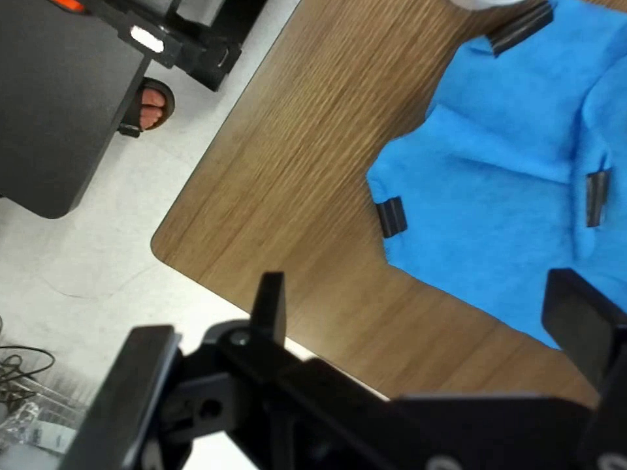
[request] How far does the camera sit from the spot at (116, 328)? Answer in centimeters. Digits only.
[reply] 132.0
[request] Which one is deeper in the image, the spot at (196, 269) or the spot at (624, 128)?
[reply] spot at (196, 269)
[request] Looking at this photo, what's the depth of the spot at (537, 149)? Answer in centimeters. Digits only.
[reply] 35.1
